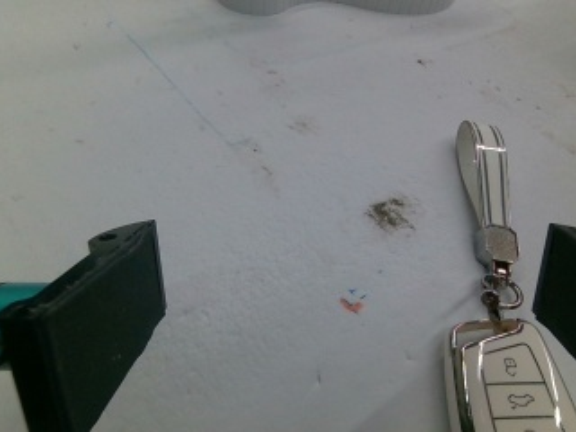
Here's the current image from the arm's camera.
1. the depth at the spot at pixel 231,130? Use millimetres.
214
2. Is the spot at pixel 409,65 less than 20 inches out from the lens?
Yes
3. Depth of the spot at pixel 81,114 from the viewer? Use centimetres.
21.0
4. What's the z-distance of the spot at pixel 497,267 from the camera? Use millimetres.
166
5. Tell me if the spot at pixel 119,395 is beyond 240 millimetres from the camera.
No
